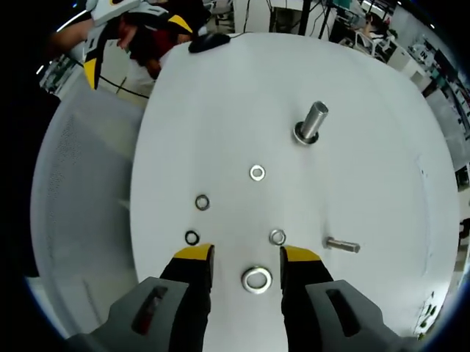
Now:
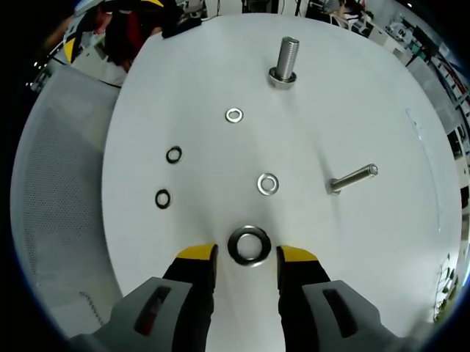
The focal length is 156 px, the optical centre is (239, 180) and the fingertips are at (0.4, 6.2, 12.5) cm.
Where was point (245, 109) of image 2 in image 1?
[267, 167]
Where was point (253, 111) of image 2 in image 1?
[274, 167]
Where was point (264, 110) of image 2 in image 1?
[283, 169]
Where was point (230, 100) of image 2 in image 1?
[254, 154]
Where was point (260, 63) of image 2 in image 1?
[285, 110]
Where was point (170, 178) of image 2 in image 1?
[198, 222]
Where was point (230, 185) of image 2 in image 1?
[247, 235]
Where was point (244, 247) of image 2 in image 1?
[252, 280]
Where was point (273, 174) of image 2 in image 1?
[283, 231]
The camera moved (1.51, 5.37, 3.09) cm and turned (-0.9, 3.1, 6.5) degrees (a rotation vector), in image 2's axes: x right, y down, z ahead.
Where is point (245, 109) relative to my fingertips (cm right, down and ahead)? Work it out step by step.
In image 1: (267, 167)
Lens distortion: too large to triangulate
Estimated depth ≈ 15.5 cm
Right of the camera ≈ 0.6 cm
Down from the camera ≈ -7.6 cm
From the fingertips = (right, down, depth) - fingertips = (0.6, -7.6, 15.5) - (0.4, 6.2, 12.5) = (0.2, -13.8, 3.0) cm
If I closed now, would that point be between the fingertips? no
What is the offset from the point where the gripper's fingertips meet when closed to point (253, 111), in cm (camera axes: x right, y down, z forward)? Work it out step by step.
In image 1: (274, 167)
Lens distortion: too large to triangulate
Estimated depth ≈ 15.5 cm
Right of the camera ≈ 1.5 cm
Down from the camera ≈ -7.4 cm
From the fingertips = (right, down, depth) - fingertips = (1.5, -7.4, 15.5) - (0.4, 6.2, 12.5) = (1.1, -13.6, 3.0) cm
If I closed now, would that point be between the fingertips? no
